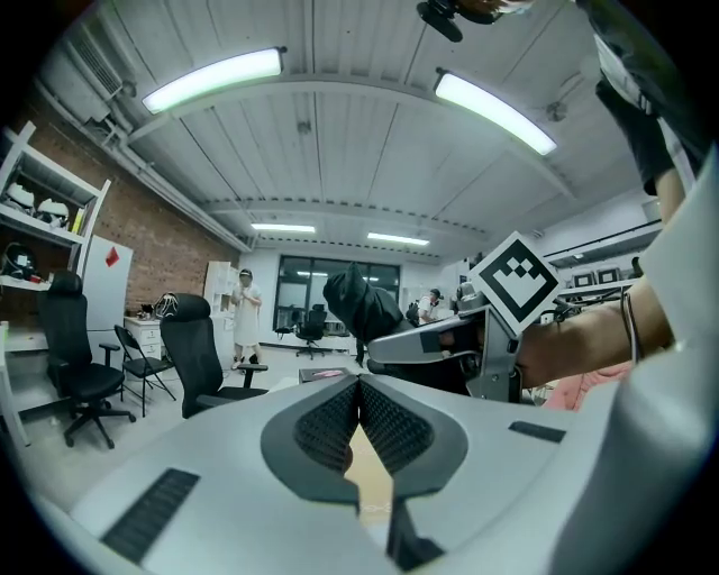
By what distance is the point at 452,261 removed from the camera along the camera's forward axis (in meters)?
4.89

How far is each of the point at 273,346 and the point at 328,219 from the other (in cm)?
343.8

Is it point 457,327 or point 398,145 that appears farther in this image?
point 398,145

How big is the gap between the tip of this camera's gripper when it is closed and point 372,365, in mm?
2140

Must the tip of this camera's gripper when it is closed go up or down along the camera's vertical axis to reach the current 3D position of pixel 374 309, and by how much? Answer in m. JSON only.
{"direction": "up", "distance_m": 0.029}

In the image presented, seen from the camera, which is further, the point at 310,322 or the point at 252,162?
the point at 310,322

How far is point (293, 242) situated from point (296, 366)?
3212 millimetres

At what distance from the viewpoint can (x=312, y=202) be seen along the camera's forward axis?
8.779 feet

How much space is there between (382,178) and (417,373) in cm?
250.8

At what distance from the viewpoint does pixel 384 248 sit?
15.497ft

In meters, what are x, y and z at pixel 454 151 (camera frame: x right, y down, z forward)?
(1.091, -1.551, 1.441)

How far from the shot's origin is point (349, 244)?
14.989 feet

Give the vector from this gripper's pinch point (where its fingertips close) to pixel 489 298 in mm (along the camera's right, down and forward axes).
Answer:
(95, -46, 3)

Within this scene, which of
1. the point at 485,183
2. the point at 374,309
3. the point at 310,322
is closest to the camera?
the point at 374,309

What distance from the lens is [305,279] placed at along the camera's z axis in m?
4.60

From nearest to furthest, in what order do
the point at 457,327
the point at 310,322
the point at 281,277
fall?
the point at 457,327 < the point at 310,322 < the point at 281,277

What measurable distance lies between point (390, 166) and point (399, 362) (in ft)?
7.79

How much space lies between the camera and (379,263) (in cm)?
487.2

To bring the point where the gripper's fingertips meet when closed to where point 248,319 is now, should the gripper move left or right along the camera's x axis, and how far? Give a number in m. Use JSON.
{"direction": "left", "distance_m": 1.753}

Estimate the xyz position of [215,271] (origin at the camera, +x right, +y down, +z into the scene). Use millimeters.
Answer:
(-2975, -359, 2921)

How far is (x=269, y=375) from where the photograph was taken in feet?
7.81

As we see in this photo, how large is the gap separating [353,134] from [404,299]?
4.08 metres

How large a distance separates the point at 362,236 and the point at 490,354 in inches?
161.90

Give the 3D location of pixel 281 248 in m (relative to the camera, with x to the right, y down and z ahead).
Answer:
(-2.094, -1.092, 4.369)

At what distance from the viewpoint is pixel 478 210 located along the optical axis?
242.6 cm

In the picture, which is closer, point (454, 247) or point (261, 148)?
point (261, 148)

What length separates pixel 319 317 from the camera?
393.9 cm
